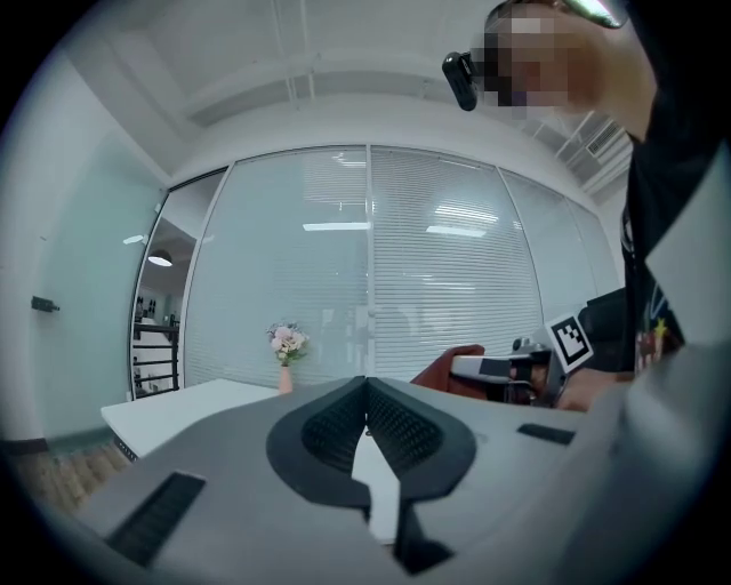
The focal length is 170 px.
Find how much deeper the spot at (294, 166) is than the spot at (438, 421) in this image. Answer in mm. about 962 mm
Find which of the spot at (352, 352) and the spot at (491, 208) lies farther from the camera. the spot at (491, 208)
Ranking the spot at (270, 183) and the spot at (340, 327) by distance from the camera, which comes out farther? the spot at (270, 183)
What's the z-distance of the spot at (337, 183) from the camera? Answer in mm. about 972 mm
